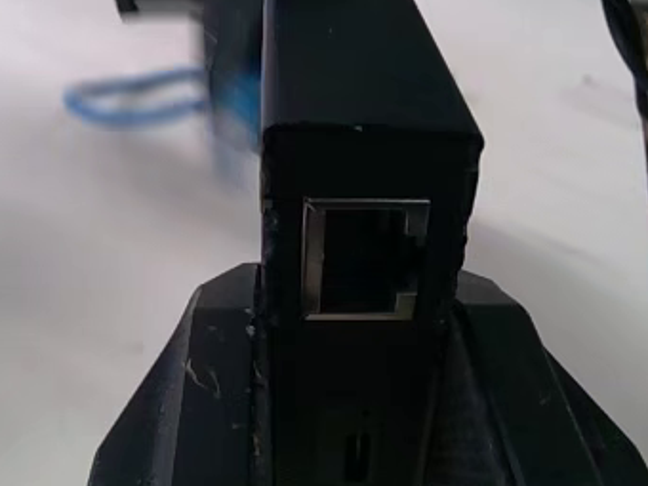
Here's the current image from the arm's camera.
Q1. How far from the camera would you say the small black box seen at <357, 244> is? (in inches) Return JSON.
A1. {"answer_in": 2.9}

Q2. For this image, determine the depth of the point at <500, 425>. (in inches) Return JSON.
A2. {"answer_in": 2.6}

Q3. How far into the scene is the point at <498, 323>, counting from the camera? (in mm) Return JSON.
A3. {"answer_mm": 79}

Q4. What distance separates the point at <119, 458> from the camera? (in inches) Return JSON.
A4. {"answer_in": 2.5}

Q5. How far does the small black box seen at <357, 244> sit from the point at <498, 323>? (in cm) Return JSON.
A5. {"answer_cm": 1.8}

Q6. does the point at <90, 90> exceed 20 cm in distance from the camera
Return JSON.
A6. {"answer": true}

